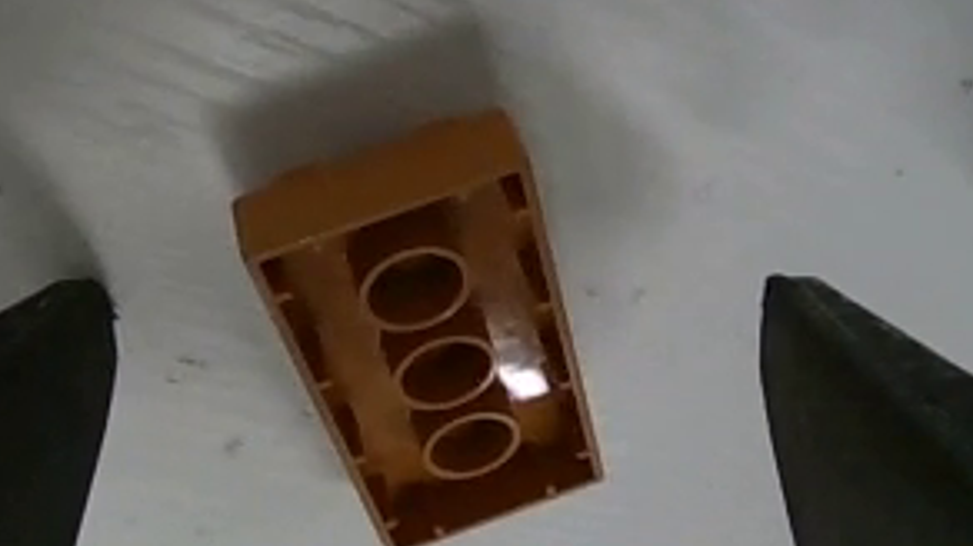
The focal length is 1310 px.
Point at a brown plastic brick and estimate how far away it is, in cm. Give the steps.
Location: (404, 268)
Endpoints: (301, 377), (557, 292)
Size in the image = √((557 - 301)² + (377 - 292)²) = 270 px
Actual size ≈ 3.1 cm
Depth = focal length · actual size / size in the image = 1310 · 3.1 / 270 = 15.0 cm
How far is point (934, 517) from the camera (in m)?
0.091
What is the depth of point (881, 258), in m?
0.187
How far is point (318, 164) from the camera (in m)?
0.145
